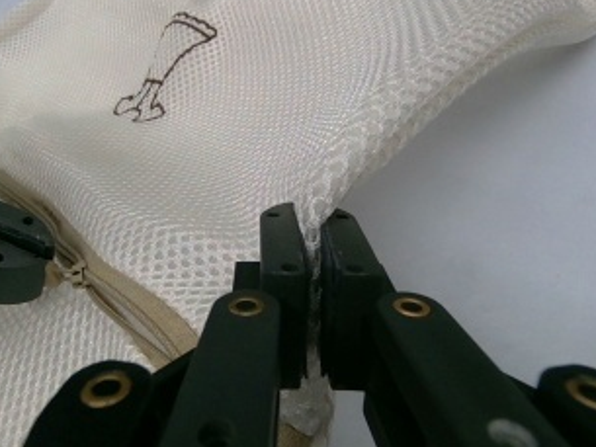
[INFO] depth reading for point (32, 63): 28.3 centimeters
[INFO] point (90, 231) range from camera: 15.9 centimeters
[INFO] point (403, 14) distance from viewpoint: 17.6 centimeters
[INFO] distance camera to point (565, 145): 18.3 centimeters
[INFO] point (405, 268) range from camera: 16.1 centimeters
[INFO] more distant of point (83, 16) / point (63, 110): point (83, 16)
[INFO] distance point (90, 231) to point (63, 110): 13.2 centimeters
